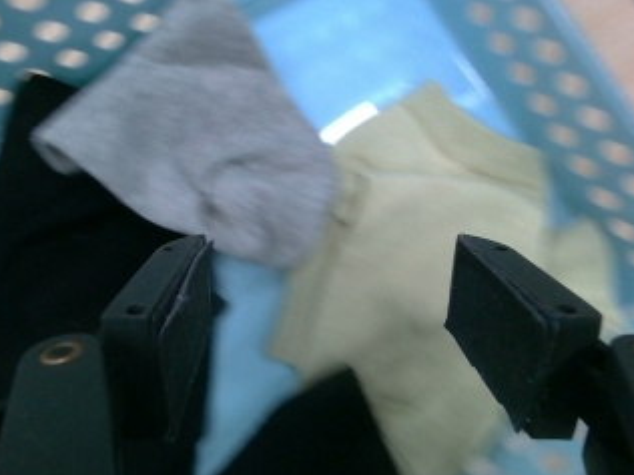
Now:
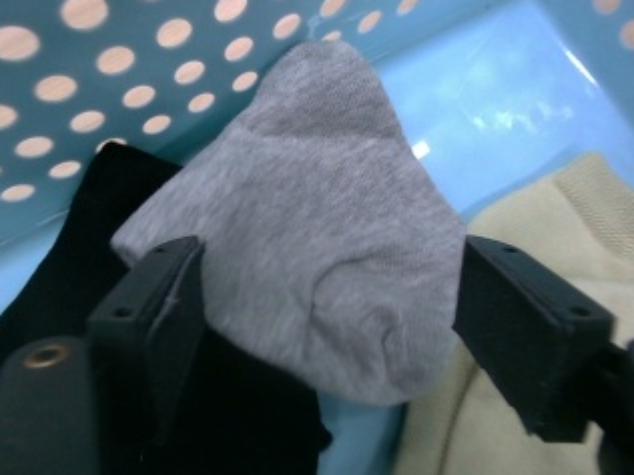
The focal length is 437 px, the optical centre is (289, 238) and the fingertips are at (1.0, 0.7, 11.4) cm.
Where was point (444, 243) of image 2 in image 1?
[308, 147]
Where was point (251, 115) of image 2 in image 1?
[146, 46]
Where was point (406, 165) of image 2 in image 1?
[275, 91]
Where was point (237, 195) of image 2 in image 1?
[141, 109]
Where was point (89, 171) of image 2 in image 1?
[18, 98]
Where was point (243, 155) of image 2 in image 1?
[144, 81]
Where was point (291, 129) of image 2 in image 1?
[180, 58]
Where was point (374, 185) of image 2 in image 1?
[248, 104]
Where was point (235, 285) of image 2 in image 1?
[141, 174]
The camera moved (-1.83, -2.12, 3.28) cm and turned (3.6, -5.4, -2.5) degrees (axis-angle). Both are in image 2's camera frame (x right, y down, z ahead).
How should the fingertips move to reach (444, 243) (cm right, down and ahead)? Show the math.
Match in image 1: (308, 147)
Lens distortion: small
Corrected for the turn = (308, 147) rotated by (-3.6, 5.4, 2.5) degrees = (352, 176)
Shift in x = 352 − 444 = -92 px
Pixels from centre = 352 − 289 = 63 px
Depth = (focal length × move right − pixels from centre × move ahead) / shift = (437 × (-1.83) − 63 × 3.28) / (-92) = (-799.71 − 206.64) / (-92) = -1006.35 / (-92) = 10.9 cm
Right of the camera = (x − centre x) × depth / focal length = (444 − 289) × 10.9 / 437 = 3.9 cm
Down from the camera = (y − centre y) × depth / focal length = (243 − 238) × 10.9 / 437 = 0.1 cm
Offset = (right, down, depth) − fingertips = (3.9, 0.1, 10.9) − (1.0, 0.7, 11.4) = (2.9, -0.6, -0.5) cm
Between the fingers? maybe
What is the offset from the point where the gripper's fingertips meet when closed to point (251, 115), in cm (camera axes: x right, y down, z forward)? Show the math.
Match in image 1: (146, 46)
Lens distortion: small
Corrected for the turn = (146, 46) rotated by (-3.6, 5.4, 2.5) degrees = (201, 77)
Shift in x = 201 − 251 = -50 px
Pixels from centre = 201 − 289 = -88 px
Depth = (focal length × move right − pixels from centre × move ahead) / shift = (437 × (-1.83) − (-88) × 3.28) / (-50) = (-799.71 − (-288.64)) / (-50) = -511.07 / (-50) = 10.2 cm
Right of the camera = (x − centre x) × depth / focal length = (251 − 289) × 10.2 / 437 = -0.9 cm
Down from the camera = (y − centre y) × depth / focal length = (115 − 238) × 10.2 / 437 = -2.9 cm
Offset = (right, down, depth) − fingertips = (-0.9, -2.9, 10.2) − (1.0, 0.7, 11.4) = (-1.9, -3.6, -1.2) cm
Between the fingers? no
